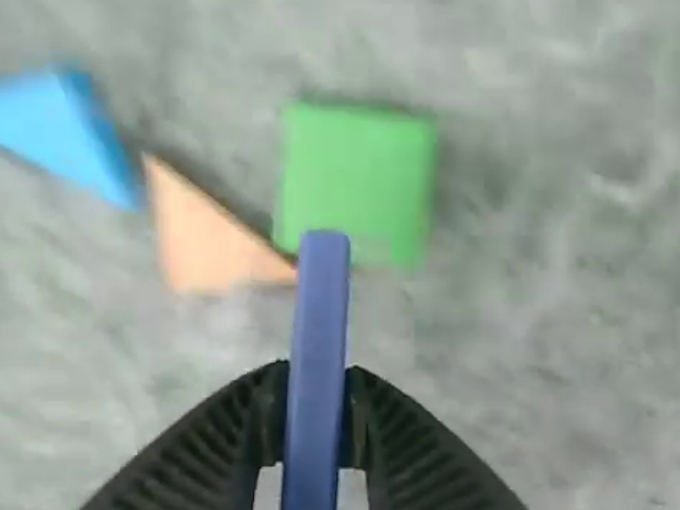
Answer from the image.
Operator: In terms of distance to the camera, which is greater: the spot at pixel column 293, row 506 or the spot at pixel column 373, row 78?
Robot: The spot at pixel column 373, row 78.
Operator: Nearer to camera: the light blue triangle seen at column 44, row 124, or the spot at pixel column 341, row 497?
Robot: The light blue triangle seen at column 44, row 124.
Operator: How far does the green square seen at column 358, row 185 lie from the point of view of this shot? Measure in inches.
Robot: 6.2in.
Operator: Camera distance of the spot at pixel column 664, row 65? Measure in inches.
Robot: 6.0in.
Operator: Give me the depth of the spot at pixel column 241, row 127. Measure in inches.
Robot: 6.3in.
Operator: How far from the camera would you say the spot at pixel column 140, row 187 is? Measure in inches.
Robot: 6.5in.
Operator: Let me know whether the spot at pixel column 191, row 44 is farther from the camera than 3in. Reply YES or NO.
Robot: YES.
Operator: how far the light blue triangle seen at column 44, row 124 from the green square seen at column 358, row 185
Measure in inches.
Robot: 2.9in.
